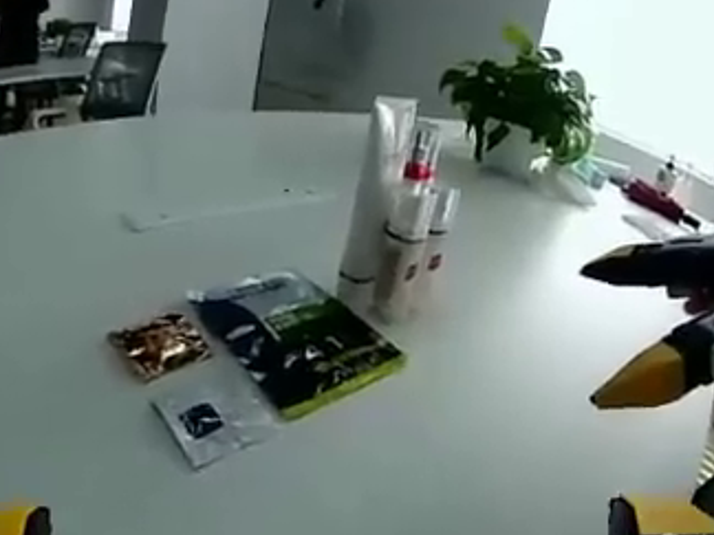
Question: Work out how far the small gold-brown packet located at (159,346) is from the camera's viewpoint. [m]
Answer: About 0.320 meters from the camera.

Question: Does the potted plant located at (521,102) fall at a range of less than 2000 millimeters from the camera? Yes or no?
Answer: Yes

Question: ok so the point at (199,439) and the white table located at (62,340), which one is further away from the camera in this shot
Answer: I think the white table located at (62,340).

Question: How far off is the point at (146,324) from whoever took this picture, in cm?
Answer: Roughly 34.0 centimeters.

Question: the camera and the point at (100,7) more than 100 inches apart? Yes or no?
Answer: Yes

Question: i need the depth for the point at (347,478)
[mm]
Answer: 255 millimeters, roughly.

